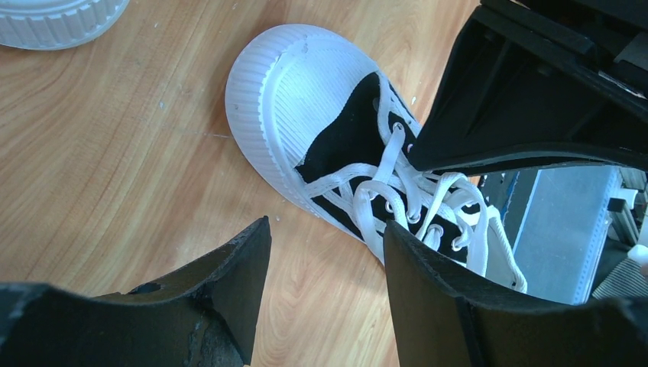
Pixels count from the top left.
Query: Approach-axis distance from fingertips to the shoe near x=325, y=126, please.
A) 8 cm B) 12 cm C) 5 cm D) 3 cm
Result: C
